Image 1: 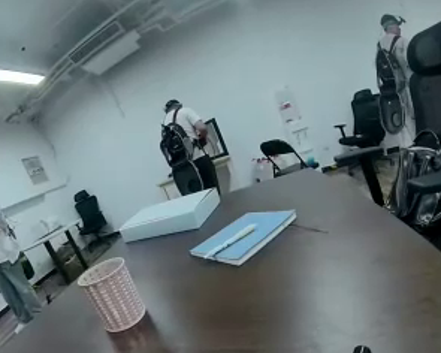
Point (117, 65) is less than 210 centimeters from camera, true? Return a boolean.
false

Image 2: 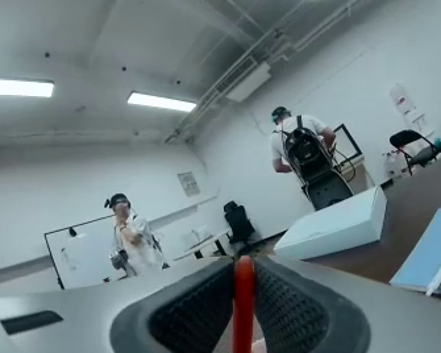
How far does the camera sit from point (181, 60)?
310 centimeters

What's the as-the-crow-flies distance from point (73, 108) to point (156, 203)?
221 centimeters

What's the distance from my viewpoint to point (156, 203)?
382 centimeters

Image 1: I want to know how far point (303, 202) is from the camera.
64 centimeters

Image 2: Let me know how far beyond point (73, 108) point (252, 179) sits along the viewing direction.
162 centimeters

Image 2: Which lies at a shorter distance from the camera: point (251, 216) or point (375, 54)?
point (375, 54)

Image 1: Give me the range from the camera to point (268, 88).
374 centimeters

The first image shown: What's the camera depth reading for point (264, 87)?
374 centimeters

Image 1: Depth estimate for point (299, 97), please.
371 centimeters

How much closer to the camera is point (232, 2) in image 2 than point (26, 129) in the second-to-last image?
142 centimeters

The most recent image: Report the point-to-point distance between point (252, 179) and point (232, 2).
341 centimeters

